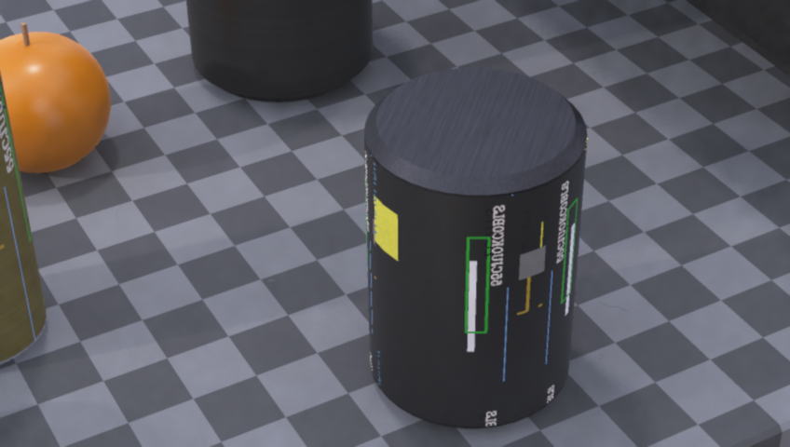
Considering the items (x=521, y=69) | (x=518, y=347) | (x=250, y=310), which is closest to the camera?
(x=518, y=347)

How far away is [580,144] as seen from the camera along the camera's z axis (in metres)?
0.50

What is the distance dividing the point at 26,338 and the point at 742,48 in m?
0.38

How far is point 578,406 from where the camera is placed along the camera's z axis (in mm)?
559

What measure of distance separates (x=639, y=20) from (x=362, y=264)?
0.24 metres

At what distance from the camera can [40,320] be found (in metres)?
0.58

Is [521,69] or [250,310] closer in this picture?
[250,310]

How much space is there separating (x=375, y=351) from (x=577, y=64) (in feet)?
0.82

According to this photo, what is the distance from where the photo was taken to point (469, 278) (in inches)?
19.81

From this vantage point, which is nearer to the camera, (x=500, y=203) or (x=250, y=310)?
(x=500, y=203)

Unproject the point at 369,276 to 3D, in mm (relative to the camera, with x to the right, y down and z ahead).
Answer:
(-9, 18, 541)

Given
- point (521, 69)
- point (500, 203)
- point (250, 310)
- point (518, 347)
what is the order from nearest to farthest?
point (500, 203) → point (518, 347) → point (250, 310) → point (521, 69)

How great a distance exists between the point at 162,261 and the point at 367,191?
14.2 cm

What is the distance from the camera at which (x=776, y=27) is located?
0.70 metres

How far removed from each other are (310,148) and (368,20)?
75 millimetres

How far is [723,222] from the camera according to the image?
2.119ft

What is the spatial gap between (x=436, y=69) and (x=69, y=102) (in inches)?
7.35

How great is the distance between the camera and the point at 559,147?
496mm

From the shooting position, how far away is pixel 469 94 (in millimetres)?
522

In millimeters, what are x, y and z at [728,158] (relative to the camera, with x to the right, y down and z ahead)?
(148, -29, 683)

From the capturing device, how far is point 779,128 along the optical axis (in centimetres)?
70.2

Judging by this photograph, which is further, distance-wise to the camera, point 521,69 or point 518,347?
point 521,69

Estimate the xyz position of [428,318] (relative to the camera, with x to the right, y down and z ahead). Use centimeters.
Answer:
(1.1, 3.2, 51.8)
